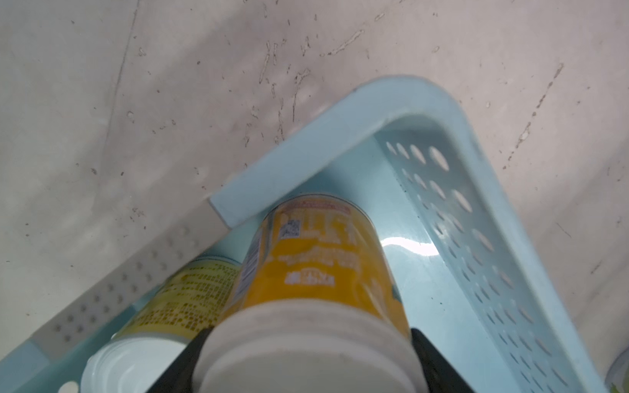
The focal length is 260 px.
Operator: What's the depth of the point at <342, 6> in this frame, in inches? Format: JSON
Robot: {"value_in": 5.1}
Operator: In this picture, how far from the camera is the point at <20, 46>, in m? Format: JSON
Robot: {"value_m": 0.141}
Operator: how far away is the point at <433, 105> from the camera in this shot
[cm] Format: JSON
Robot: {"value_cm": 6.2}
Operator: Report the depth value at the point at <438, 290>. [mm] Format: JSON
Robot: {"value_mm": 164}
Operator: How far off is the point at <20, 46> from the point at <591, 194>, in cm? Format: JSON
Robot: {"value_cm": 32.9}
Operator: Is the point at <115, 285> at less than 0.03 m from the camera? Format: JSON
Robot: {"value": false}
